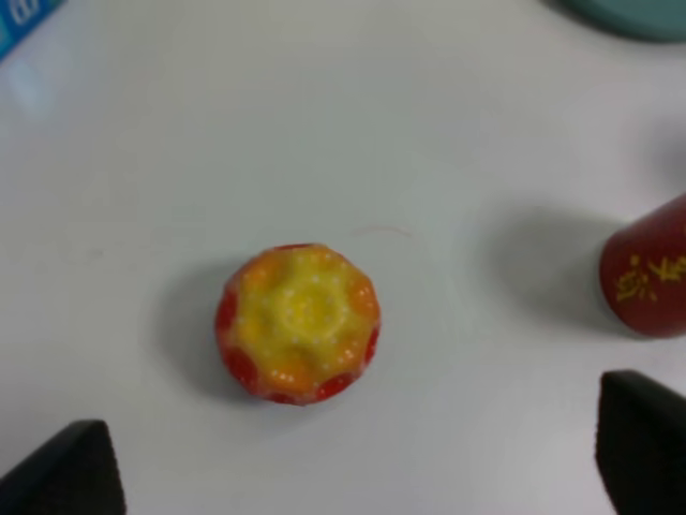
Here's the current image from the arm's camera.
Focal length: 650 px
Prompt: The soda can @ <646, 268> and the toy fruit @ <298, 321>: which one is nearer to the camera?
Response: The toy fruit is in front.

